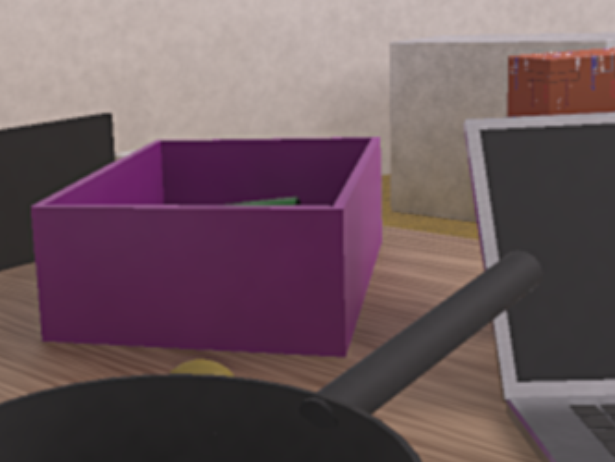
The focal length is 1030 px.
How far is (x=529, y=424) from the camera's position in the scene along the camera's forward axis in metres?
0.688

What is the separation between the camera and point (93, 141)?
1541mm

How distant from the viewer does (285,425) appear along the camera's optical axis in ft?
1.551

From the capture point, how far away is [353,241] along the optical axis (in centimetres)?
89.0

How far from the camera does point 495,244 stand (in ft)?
2.508

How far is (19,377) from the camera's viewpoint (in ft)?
2.590

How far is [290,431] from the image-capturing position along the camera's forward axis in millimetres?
472

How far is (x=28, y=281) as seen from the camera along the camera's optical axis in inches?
41.62

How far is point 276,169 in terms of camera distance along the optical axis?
1.191m

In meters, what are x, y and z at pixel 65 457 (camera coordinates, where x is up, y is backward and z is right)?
(-0.106, -0.471, -0.112)
